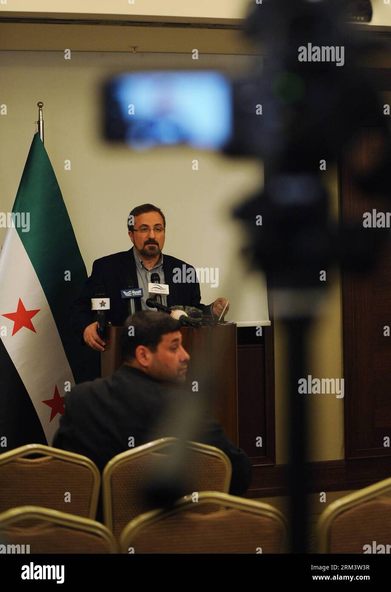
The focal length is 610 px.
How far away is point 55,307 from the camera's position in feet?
12.8

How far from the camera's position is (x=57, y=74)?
417 centimetres

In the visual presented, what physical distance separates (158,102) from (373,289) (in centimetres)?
205

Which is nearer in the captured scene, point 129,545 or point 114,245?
point 129,545

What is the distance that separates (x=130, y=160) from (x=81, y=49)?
2.64ft

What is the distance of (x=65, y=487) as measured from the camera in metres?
1.88

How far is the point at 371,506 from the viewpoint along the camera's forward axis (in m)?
1.44

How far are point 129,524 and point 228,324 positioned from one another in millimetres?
1717

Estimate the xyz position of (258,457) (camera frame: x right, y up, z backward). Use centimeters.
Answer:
(45, -115, -439)

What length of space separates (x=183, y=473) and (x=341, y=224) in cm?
42

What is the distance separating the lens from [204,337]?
2979mm

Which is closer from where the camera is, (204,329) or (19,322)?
(204,329)

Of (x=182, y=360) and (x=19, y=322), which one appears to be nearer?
(x=182, y=360)

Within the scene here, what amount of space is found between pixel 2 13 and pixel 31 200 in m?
1.11

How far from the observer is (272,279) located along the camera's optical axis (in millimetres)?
352

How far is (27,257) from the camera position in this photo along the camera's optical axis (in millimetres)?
3834

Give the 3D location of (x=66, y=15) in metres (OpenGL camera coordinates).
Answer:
(-0.79, 1.70, -3.73)

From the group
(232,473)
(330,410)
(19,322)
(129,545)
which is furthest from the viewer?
(330,410)

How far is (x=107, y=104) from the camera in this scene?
0.86 metres

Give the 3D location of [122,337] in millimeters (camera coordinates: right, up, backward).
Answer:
(-267, -153, -2242)

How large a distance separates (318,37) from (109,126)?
0.88 ft

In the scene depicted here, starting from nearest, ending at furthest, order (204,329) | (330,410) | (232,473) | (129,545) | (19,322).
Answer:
(129,545)
(232,473)
(204,329)
(19,322)
(330,410)

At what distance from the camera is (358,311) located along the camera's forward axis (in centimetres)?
451
